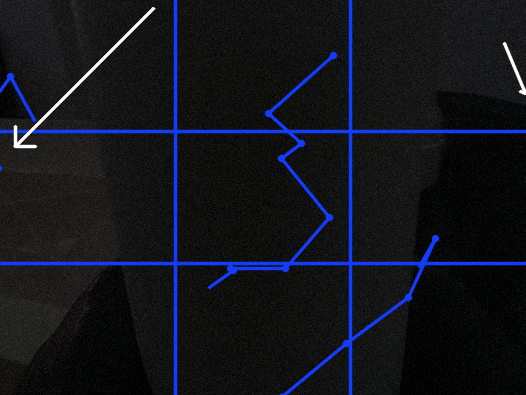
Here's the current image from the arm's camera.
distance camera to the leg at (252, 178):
1.9 in
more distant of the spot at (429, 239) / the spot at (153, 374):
The spot at (429, 239)
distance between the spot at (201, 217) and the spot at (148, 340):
0.7 in
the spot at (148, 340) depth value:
2.2 in
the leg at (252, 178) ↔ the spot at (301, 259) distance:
0.4 in
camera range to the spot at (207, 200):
2.0 in
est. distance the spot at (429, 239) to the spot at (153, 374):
11.7 in
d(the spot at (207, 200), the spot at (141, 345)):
0.9 in
